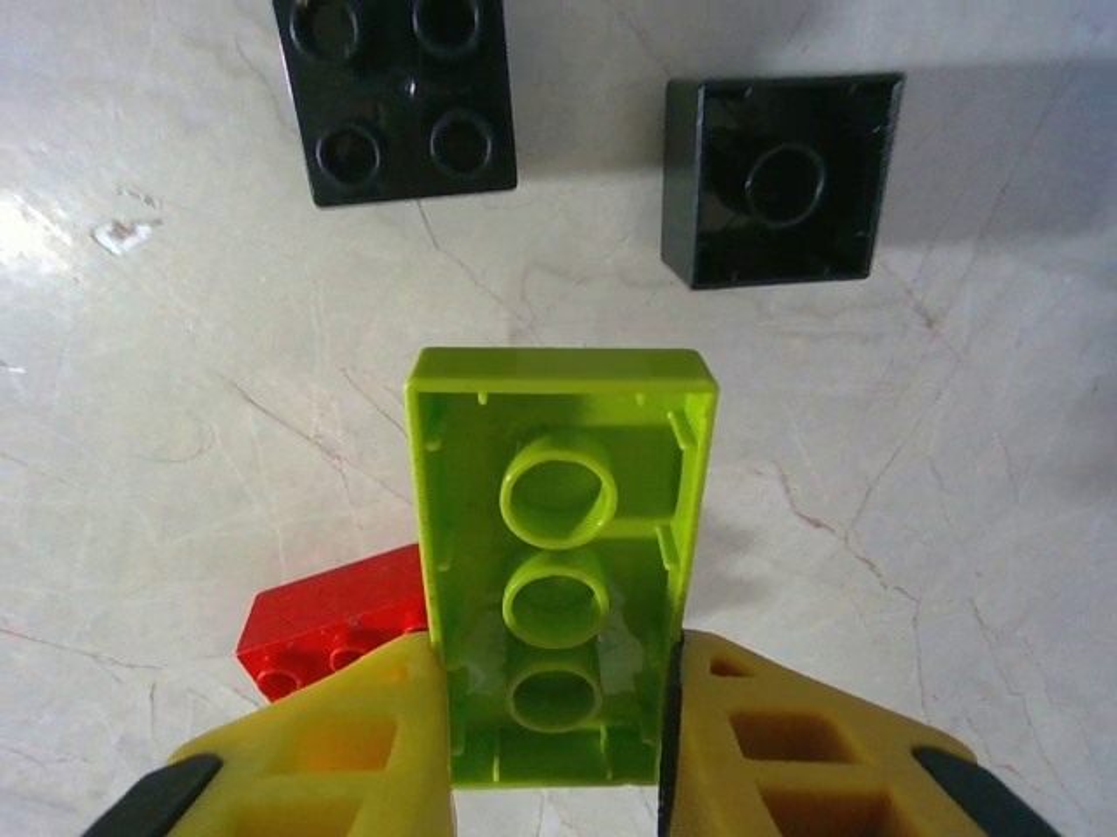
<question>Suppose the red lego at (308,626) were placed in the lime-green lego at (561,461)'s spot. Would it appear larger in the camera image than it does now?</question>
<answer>yes</answer>
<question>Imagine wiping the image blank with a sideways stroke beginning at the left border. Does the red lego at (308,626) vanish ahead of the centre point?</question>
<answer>yes</answer>
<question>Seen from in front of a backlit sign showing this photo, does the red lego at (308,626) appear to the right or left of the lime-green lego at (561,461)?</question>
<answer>left</answer>
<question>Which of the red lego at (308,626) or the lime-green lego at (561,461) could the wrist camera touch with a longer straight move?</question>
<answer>the red lego</answer>
